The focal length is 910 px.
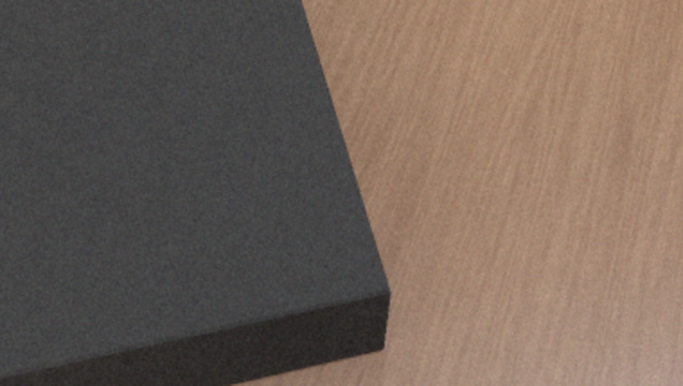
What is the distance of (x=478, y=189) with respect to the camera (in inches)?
10.56

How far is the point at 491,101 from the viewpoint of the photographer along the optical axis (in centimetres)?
28.7

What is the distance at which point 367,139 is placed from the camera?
278mm

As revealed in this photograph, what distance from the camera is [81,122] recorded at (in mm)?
237

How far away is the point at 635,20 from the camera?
308mm
